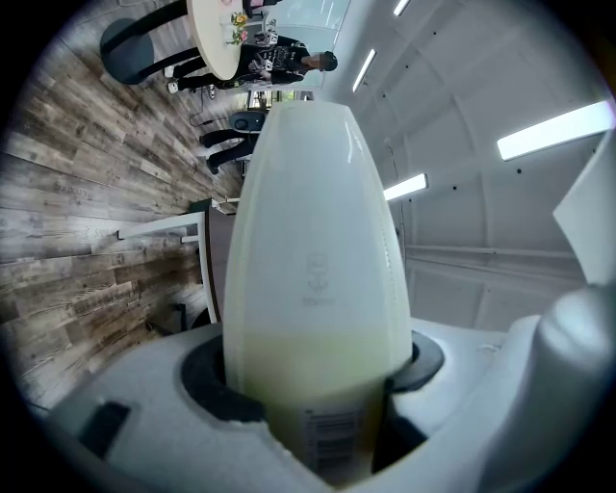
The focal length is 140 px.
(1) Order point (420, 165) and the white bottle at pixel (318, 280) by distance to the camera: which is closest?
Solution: The white bottle at pixel (318, 280).
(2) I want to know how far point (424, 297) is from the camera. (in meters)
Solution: Approximately 2.41 metres.
